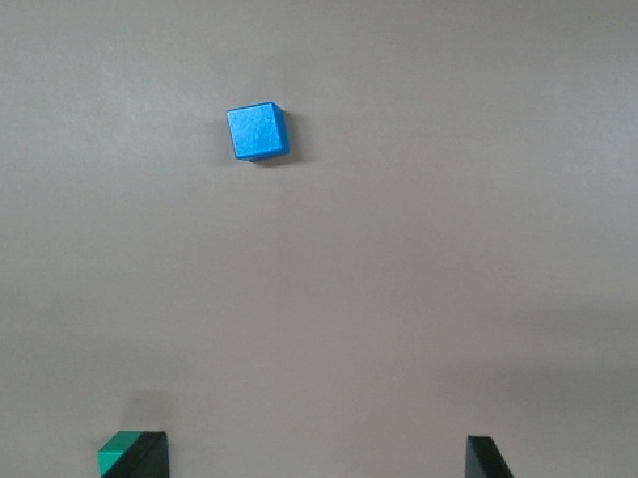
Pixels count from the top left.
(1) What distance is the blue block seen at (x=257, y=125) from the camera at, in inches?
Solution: roughly 19.9 inches
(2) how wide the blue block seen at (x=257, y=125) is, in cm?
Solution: roughly 5.5 centimetres
